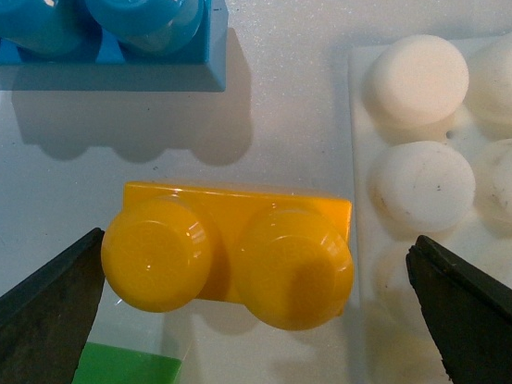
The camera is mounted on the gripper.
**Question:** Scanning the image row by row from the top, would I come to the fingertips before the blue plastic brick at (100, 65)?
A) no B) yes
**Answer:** A

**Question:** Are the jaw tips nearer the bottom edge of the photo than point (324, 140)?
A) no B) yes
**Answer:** B

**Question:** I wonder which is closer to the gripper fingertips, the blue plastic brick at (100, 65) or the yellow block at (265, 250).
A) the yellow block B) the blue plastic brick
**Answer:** A

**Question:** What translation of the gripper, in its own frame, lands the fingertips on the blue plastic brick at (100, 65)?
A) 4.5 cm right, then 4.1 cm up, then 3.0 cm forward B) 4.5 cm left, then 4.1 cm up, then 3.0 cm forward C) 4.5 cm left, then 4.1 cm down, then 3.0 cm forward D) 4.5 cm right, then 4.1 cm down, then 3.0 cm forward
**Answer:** B

